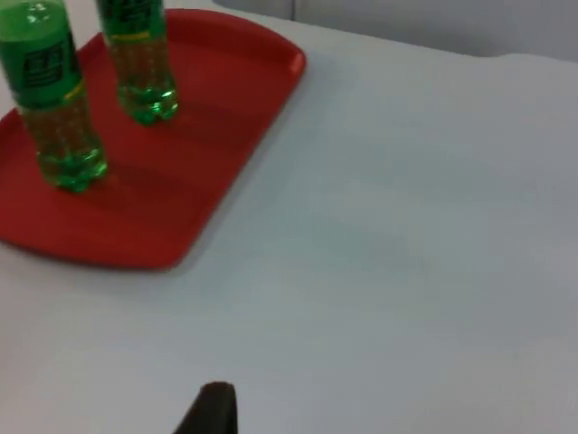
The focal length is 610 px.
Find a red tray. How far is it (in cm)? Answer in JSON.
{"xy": [140, 219], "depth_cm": 54.6}
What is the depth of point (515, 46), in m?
0.710
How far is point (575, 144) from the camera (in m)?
0.596
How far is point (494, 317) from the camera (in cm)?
46.7
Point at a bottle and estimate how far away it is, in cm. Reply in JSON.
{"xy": [29, 30], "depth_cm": 45.5}
